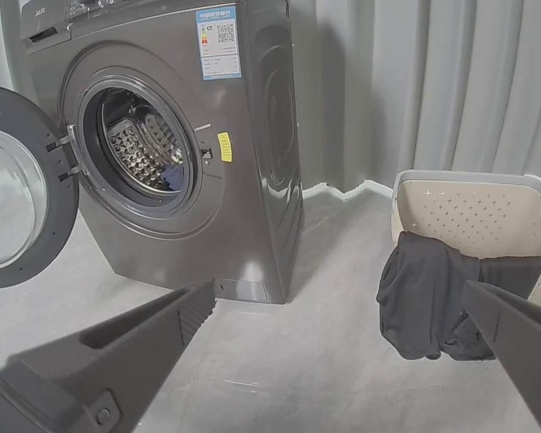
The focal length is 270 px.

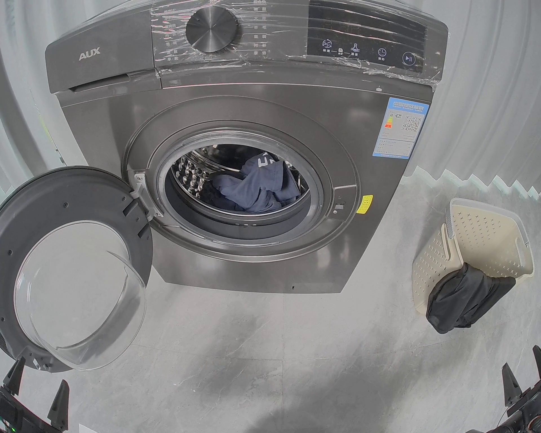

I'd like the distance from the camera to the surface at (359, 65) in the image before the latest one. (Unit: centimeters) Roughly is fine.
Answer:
It's about 80 centimetres away.
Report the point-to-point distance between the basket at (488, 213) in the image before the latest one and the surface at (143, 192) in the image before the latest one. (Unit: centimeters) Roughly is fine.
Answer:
The distance is about 90 centimetres.
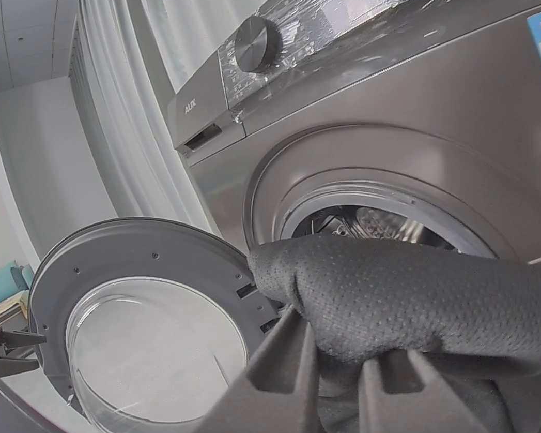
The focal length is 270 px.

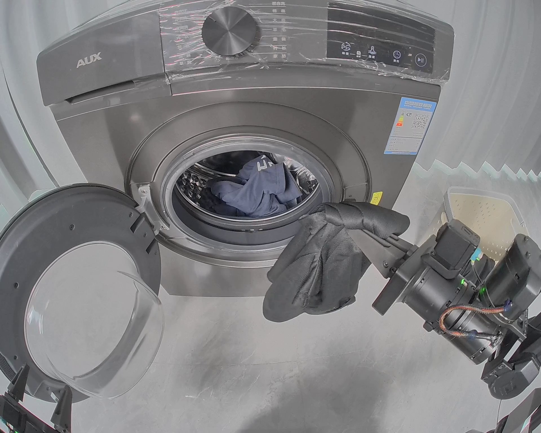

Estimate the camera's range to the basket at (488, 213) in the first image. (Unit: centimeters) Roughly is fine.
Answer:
The basket at (488, 213) in the first image sits about 55 centimetres away.
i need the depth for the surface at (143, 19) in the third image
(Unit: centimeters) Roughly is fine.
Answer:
122 centimetres from the camera.
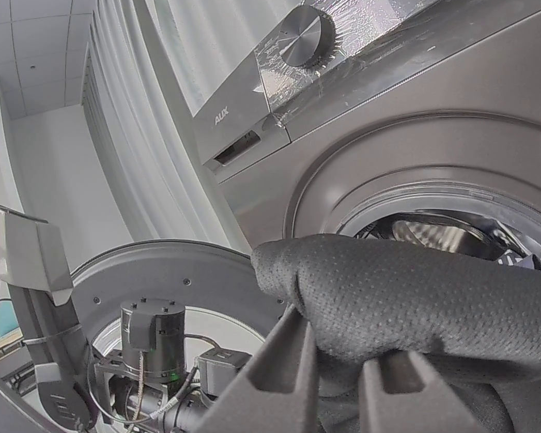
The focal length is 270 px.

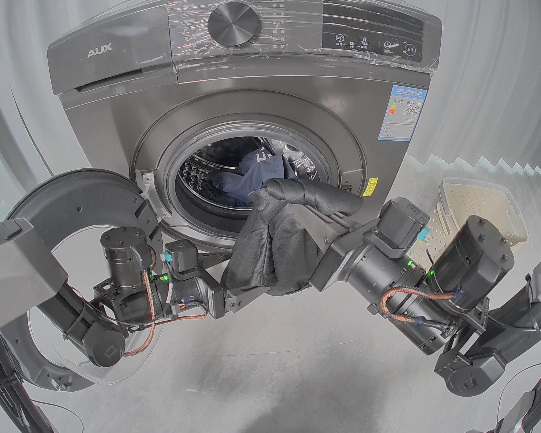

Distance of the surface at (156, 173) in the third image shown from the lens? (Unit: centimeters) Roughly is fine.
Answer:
Close to 168 centimetres.
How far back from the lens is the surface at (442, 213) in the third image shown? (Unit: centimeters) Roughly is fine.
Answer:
Estimated at 21 centimetres.
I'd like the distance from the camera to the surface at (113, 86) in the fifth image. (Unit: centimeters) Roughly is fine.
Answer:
I'd estimate 184 centimetres.
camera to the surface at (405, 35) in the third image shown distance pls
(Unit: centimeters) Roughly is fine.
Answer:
Depth: 15 centimetres.
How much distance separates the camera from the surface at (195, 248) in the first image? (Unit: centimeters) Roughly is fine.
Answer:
About 68 centimetres from the camera.
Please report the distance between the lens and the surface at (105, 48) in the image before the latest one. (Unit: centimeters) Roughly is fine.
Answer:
Its depth is about 178 centimetres.
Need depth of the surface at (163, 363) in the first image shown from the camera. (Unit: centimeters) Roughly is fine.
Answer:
Its depth is about 9 centimetres.
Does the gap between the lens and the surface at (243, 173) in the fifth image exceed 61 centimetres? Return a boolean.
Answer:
False
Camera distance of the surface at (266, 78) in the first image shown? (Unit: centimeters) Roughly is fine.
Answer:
The depth is 47 centimetres.
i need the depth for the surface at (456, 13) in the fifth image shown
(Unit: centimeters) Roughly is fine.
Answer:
12 centimetres.
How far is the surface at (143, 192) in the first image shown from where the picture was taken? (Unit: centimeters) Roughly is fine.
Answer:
Roughly 71 centimetres.
